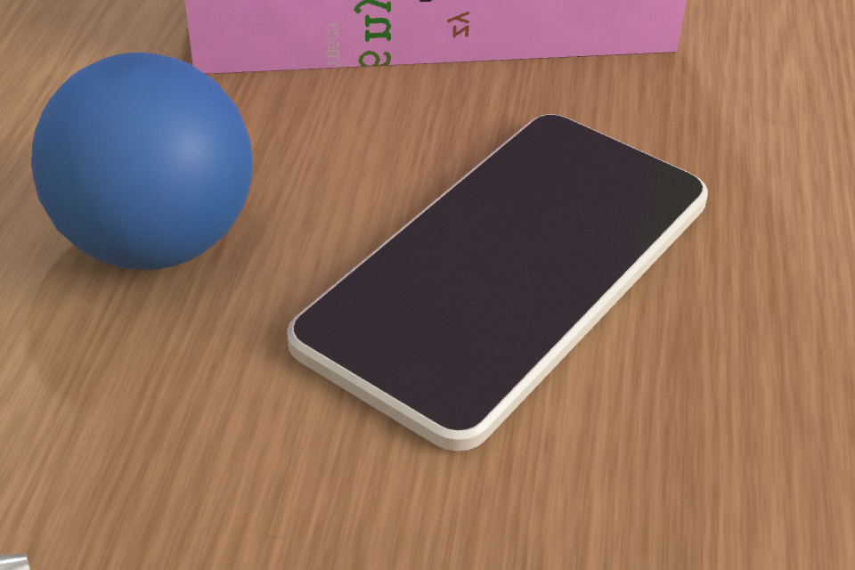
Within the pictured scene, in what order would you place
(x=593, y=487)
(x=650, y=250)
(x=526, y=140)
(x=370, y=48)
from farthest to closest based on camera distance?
(x=370, y=48) → (x=526, y=140) → (x=650, y=250) → (x=593, y=487)

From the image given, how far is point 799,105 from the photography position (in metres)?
0.483

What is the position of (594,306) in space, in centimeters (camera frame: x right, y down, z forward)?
(5.1, 0.7, 39.1)

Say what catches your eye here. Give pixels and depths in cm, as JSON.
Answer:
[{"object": "ball", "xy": [142, 161], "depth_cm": 36.4}]

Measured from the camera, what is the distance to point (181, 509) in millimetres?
343

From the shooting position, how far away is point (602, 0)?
486 mm

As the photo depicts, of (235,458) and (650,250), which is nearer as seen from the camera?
(235,458)

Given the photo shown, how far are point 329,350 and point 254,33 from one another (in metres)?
0.157

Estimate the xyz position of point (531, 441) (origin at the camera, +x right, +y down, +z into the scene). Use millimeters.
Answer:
(29, 44, 363)

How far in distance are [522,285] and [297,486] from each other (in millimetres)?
97

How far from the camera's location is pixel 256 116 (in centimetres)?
47.0

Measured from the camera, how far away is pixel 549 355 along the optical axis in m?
0.376

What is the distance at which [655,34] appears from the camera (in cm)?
49.9

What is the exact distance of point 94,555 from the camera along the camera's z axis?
0.332 m

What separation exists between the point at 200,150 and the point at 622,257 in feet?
0.446

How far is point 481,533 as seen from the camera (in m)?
0.340

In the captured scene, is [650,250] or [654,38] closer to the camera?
[650,250]

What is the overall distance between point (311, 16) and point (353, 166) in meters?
0.066
